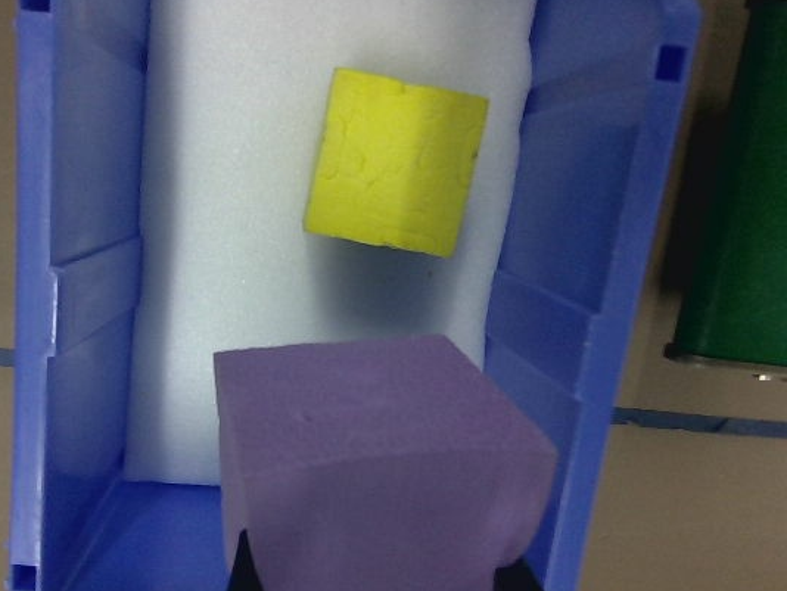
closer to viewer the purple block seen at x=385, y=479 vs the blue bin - The purple block
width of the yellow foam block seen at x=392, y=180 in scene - 6 centimetres
